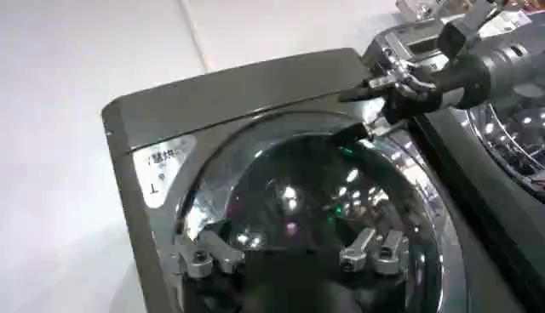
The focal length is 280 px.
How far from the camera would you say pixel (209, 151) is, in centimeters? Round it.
54 cm
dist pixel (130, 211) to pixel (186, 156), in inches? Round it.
5 in
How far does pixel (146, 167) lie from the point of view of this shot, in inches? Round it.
20 in
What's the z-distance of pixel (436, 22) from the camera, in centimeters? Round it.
74 cm
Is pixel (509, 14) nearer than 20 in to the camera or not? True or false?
false
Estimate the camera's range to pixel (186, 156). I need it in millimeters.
527 mm
